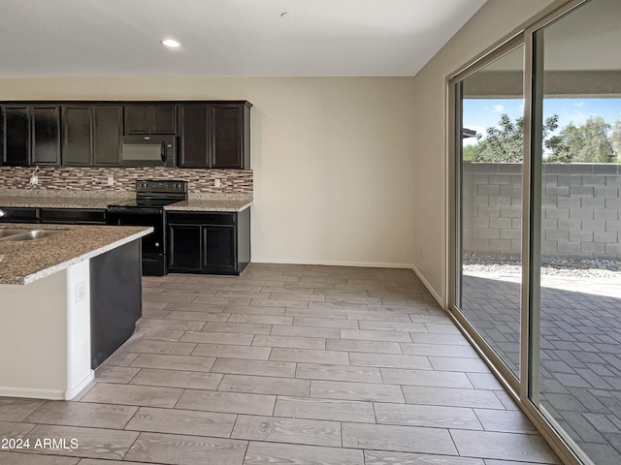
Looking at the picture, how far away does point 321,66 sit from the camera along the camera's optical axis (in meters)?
5.22

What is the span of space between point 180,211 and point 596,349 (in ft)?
14.3

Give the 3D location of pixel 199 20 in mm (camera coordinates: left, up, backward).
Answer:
(920, 1756, -3625)

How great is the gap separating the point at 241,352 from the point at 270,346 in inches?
9.0

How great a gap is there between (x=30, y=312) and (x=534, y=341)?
2870 millimetres

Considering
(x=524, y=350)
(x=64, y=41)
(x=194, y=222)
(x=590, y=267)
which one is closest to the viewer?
(x=590, y=267)

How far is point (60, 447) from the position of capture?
2080mm

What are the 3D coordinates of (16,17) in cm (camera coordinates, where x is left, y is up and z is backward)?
(242, 177, -359)

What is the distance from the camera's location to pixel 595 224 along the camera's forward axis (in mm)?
2023

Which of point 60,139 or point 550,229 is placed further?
point 60,139

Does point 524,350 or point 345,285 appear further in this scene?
point 345,285

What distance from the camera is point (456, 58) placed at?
12.6 ft

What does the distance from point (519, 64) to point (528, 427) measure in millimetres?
2136

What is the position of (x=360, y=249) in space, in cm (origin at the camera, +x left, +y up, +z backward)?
(-68, -23, -597)

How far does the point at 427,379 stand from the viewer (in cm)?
280

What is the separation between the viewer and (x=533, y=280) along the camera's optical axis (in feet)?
8.04

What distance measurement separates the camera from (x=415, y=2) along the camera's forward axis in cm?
323

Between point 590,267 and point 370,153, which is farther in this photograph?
point 370,153

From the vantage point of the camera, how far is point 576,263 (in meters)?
2.21

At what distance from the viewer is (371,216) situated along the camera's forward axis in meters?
5.91

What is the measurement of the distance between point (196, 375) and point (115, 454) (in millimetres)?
812

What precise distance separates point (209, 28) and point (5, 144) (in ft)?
11.9

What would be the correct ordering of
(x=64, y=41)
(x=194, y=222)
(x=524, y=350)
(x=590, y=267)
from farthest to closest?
(x=194, y=222), (x=64, y=41), (x=524, y=350), (x=590, y=267)
